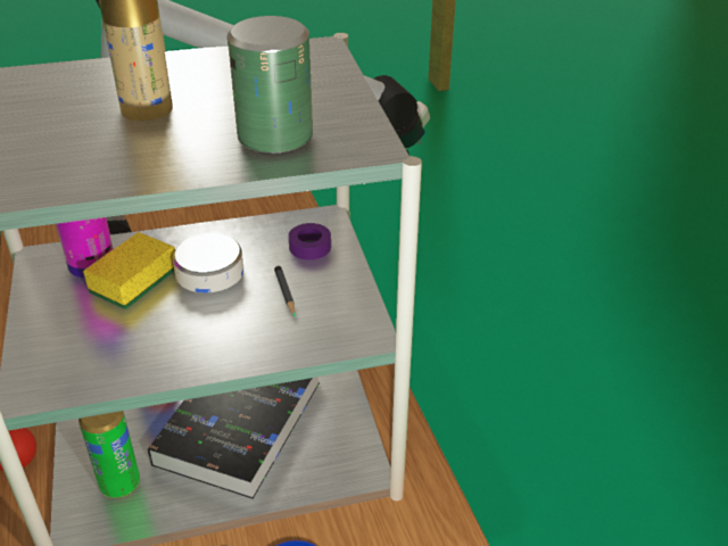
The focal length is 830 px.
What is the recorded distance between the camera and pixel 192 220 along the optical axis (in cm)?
159.9

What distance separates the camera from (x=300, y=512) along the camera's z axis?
1.076m

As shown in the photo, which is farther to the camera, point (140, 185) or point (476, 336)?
point (476, 336)

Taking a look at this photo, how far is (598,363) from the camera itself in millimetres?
2240

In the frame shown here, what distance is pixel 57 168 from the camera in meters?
0.773

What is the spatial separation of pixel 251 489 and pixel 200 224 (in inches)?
14.07

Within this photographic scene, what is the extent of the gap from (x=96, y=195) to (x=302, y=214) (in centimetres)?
43.9

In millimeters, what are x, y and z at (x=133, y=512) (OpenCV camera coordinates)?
(-293, 304, 1060)

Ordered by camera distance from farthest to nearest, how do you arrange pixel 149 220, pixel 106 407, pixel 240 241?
pixel 149 220, pixel 240 241, pixel 106 407

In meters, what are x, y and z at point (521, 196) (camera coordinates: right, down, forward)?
(0.544, -0.265, 2.879)

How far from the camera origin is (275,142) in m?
0.782

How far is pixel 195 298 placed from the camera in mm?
1009

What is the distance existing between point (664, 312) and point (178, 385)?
184.8 centimetres

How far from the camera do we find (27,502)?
3.049 feet

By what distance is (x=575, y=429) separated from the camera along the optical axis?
6.754ft

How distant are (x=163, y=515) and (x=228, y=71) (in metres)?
0.557

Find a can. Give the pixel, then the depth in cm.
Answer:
[271, 84], 74.5 cm

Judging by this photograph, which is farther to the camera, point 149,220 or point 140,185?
point 149,220
